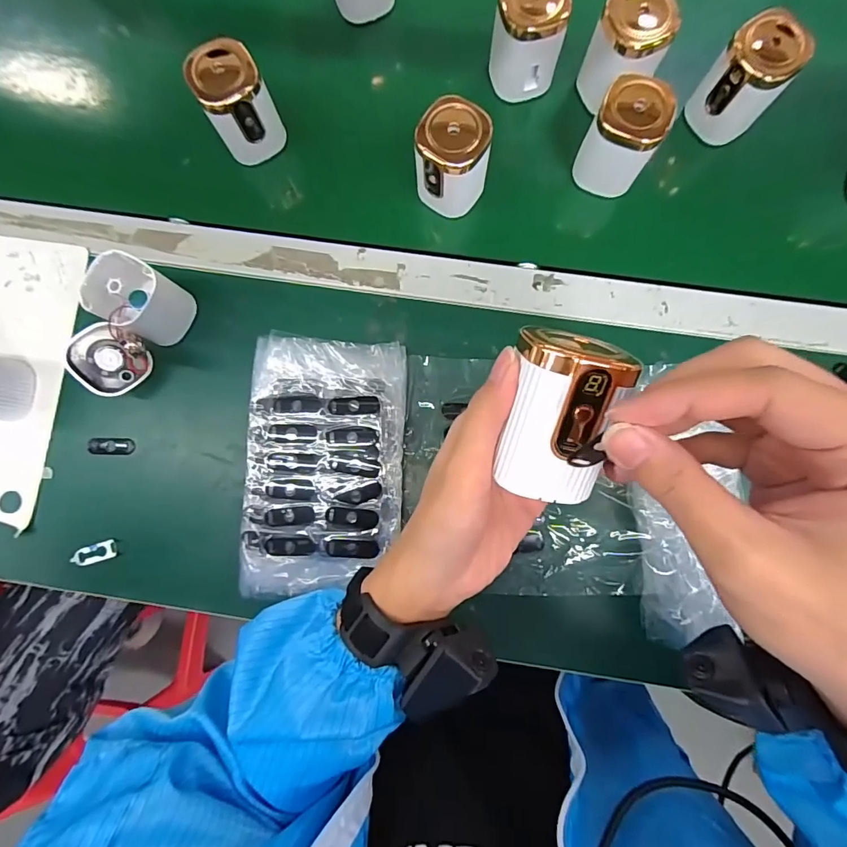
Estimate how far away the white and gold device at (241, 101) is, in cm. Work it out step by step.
Endpoints: (203, 43), (271, 159)
True size ≈ 11.5 cm
Size in pixels = √((271 − 203)² + (159 − 43)²) = 134 px
Focal length ≈ 450 px
Depth = focal length × true size / size in pixels = 450 × 11.5 / 134 = 38.6 cm
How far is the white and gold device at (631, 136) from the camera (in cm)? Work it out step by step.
Endpoints: (655, 78), (596, 196)
True size ≈ 11.0 cm
Size in pixels = √((655 − 596)² + (196 − 78)²) = 132 px
Depth = focal length × true size / size in pixels = 450 × 11.0 / 132 = 37.5 cm
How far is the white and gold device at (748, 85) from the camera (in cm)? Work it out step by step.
Endpoints: (796, 18), (695, 136)
True size ≈ 12.9 cm
Size in pixels = √((796 − 695)² + (136 − 18)²) = 155 px
Depth = focal length × true size / size in pixels = 450 × 12.9 / 155 = 37.5 cm
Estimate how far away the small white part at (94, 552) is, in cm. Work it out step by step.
Endpoints: (69, 561), (117, 546)
True size ≈ 4.3 cm
Size in pixels = √((117 − 69)² + (561 − 546)²) = 50 px
Depth = focal length × true size / size in pixels = 450 × 4.3 / 50 = 38.7 cm
